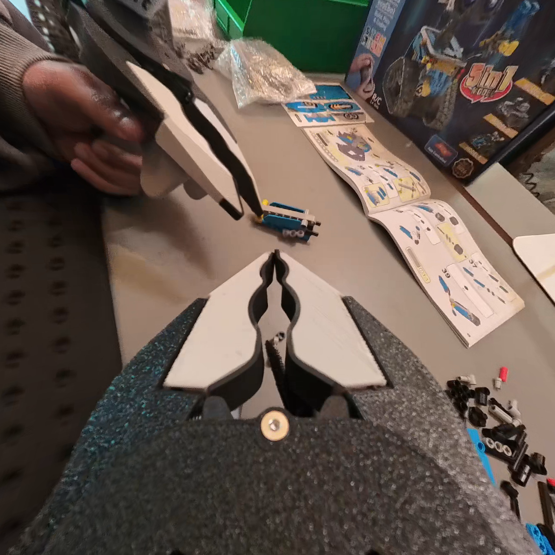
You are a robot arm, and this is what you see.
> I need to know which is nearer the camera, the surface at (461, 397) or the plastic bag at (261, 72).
surface at (461, 397)
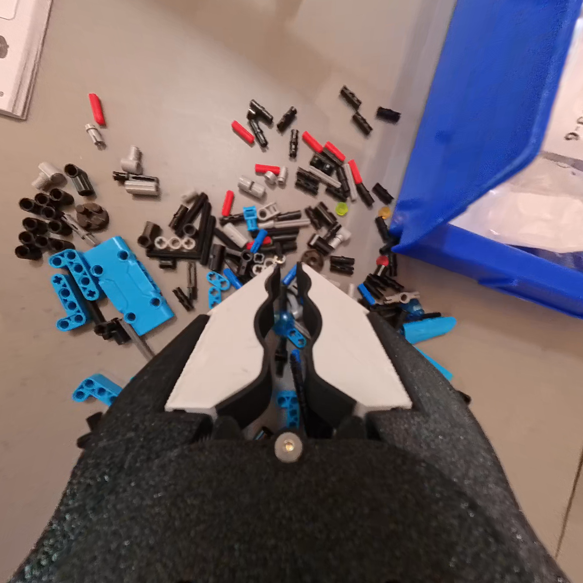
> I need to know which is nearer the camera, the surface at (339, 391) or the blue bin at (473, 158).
surface at (339, 391)
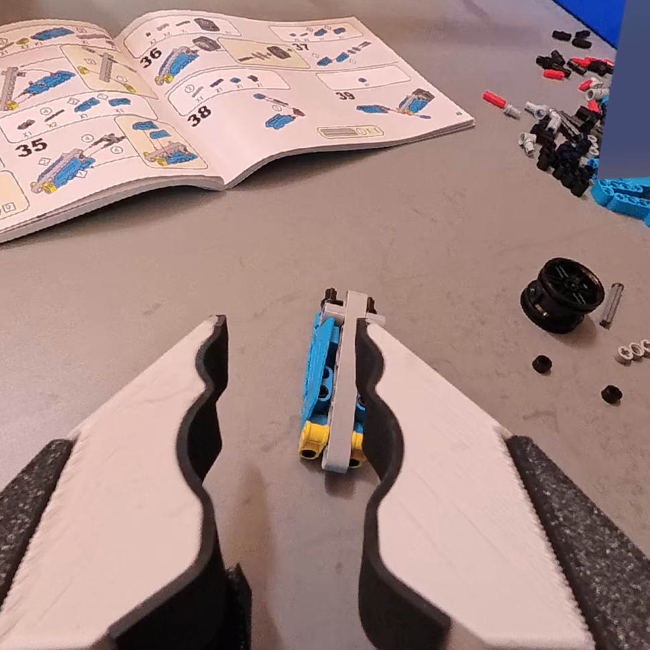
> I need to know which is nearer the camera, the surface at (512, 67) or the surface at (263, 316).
surface at (263, 316)
